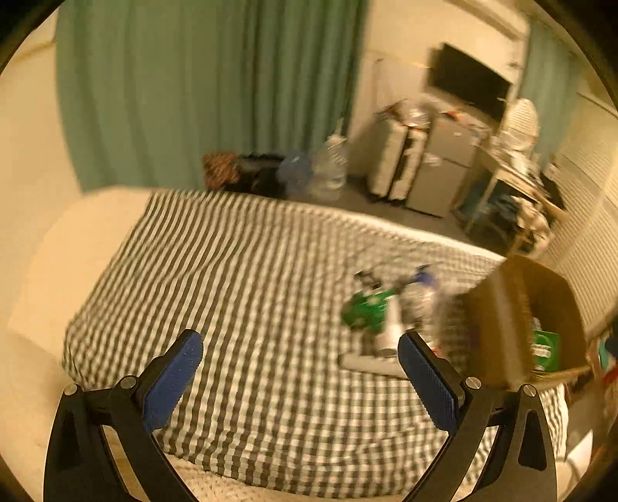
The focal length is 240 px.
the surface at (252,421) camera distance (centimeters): 24.6
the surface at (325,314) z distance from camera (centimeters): 35.9
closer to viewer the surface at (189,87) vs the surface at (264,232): surface at (264,232)
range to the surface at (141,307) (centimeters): 32.4
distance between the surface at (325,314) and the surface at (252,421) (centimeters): 19.1
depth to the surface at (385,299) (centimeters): 35.0
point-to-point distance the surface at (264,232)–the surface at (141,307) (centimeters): 26.4
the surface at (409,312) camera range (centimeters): 35.8
